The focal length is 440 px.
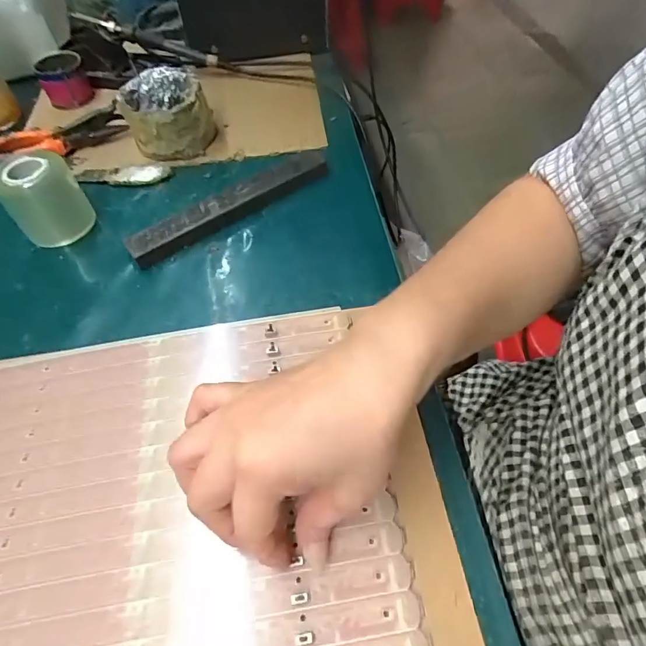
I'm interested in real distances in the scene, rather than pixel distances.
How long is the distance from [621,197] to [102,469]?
0.348m

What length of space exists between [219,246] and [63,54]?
39.2 cm

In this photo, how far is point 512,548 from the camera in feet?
0.916

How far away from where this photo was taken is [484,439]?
0.357m

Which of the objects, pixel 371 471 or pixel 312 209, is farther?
pixel 312 209

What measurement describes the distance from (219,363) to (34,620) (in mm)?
174

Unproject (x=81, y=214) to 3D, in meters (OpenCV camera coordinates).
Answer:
(-0.238, -0.107, 0.435)

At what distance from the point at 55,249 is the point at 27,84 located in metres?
0.323

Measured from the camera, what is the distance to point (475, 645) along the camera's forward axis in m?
0.221

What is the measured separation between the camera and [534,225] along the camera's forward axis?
28.7cm

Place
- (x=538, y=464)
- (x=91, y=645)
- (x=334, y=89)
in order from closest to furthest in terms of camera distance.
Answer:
(x=91, y=645) < (x=538, y=464) < (x=334, y=89)

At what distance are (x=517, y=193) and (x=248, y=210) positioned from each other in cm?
23.7

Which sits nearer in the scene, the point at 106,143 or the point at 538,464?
the point at 538,464

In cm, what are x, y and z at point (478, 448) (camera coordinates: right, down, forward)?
(12.6, 10.1, 35.5)

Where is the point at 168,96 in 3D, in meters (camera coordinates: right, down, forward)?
(-0.160, -0.235, 0.457)

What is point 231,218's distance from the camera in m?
0.416

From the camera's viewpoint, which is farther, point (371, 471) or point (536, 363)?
point (536, 363)

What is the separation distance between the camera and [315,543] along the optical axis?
23.0 centimetres

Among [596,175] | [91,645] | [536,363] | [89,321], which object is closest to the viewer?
[91,645]

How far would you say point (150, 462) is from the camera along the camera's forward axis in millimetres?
280

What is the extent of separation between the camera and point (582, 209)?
0.280m

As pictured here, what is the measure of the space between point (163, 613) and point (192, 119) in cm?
43.7

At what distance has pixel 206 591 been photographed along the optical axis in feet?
0.777
